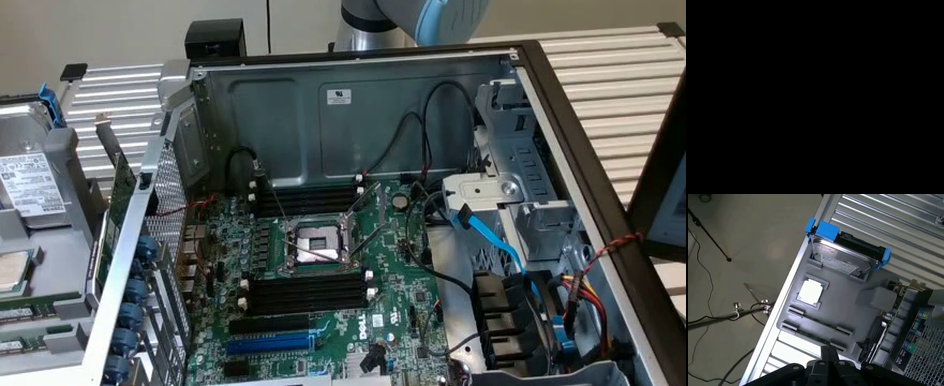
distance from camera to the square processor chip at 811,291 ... 33.7 centimetres
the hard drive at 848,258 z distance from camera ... 22.3 centimetres
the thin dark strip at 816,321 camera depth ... 33.5 centimetres
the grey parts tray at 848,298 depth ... 34.7 centimetres
